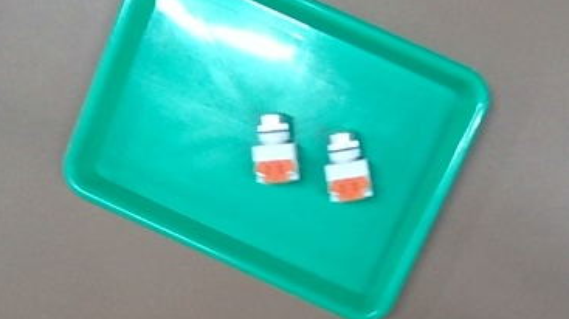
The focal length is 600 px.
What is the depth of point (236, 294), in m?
0.60
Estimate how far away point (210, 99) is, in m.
0.57
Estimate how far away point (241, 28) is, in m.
0.56
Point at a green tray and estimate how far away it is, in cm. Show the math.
Pixel: (216, 48)
Edges: (102, 57), (439, 207)
Apparent size = √((439 − 102)² + (207 − 57)²) = 369 px
Actual size ≈ 33.7 cm
Depth = focal length × actual size ÷ apparent size = 600 × 33.7 ÷ 369 = 54.8 cm
